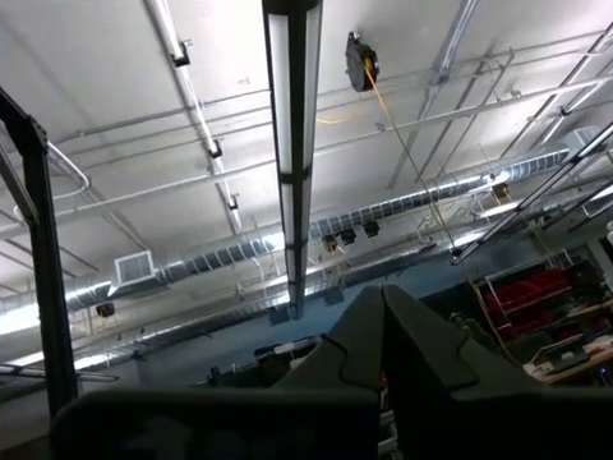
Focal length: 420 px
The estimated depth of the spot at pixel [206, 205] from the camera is 3.63 m.
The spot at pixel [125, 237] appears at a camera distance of 3.67 m.
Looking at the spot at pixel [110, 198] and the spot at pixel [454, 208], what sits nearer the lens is the spot at pixel [110, 198].
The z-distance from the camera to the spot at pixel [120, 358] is 4.77 m.
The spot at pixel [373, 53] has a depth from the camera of 2.47 m.
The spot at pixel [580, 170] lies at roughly 4.65 m from the camera.
